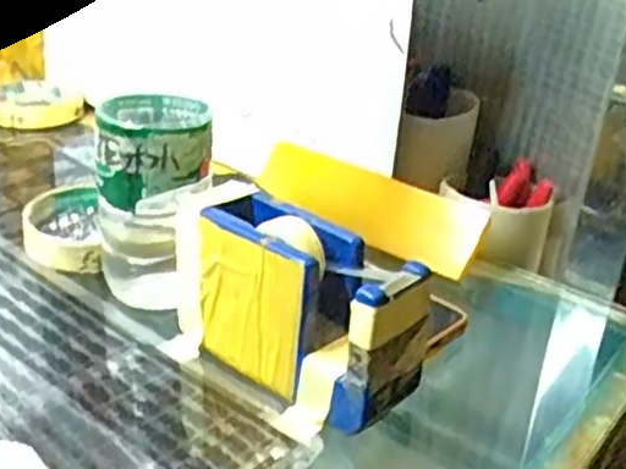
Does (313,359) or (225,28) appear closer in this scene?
(313,359)

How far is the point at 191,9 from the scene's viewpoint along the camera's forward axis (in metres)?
0.712

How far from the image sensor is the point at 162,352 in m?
0.439

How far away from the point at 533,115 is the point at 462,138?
0.058m

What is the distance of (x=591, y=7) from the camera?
22.58 inches

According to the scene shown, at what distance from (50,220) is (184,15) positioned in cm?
24.6

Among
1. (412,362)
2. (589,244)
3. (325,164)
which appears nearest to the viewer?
(412,362)

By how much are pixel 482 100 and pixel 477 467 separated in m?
0.294

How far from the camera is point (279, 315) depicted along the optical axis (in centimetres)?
39.2

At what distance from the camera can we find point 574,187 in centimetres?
61.4

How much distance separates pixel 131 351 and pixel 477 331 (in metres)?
0.350

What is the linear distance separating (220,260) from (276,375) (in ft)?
0.210

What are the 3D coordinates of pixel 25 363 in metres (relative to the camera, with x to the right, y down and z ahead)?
(-0.148, 0.066, 0.421)

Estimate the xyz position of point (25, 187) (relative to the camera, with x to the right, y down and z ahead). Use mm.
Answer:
(-219, -36, 625)

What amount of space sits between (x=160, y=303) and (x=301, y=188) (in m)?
0.208

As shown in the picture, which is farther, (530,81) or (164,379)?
(530,81)

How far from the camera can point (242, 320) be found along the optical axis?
0.410m

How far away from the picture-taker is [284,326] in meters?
0.392

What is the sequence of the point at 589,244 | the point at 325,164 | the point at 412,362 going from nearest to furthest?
the point at 412,362 → the point at 589,244 → the point at 325,164

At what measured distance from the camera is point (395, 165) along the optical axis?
0.587 metres

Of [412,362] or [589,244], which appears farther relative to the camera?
[589,244]

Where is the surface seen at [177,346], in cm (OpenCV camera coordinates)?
(-7.4, 6.1, 44.5)

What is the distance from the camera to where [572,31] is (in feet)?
1.936
